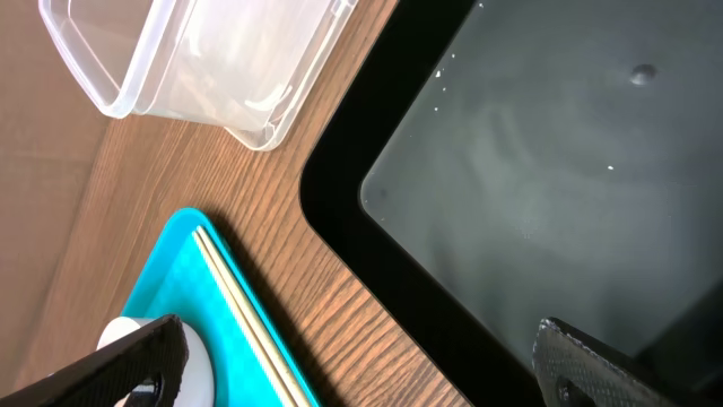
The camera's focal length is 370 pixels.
**Tell me the sideways offset of the teal tray at (176, 288) relative to the end effector. Report lengths in cm. Round it. Don't use digits.**
Left: seventeen centimetres.

**Tell me the along-axis distance from the gripper's tips to the teal tray at (176, 288). Report lengths in cm. Round it. Don't use digits.**
Twenty centimetres.

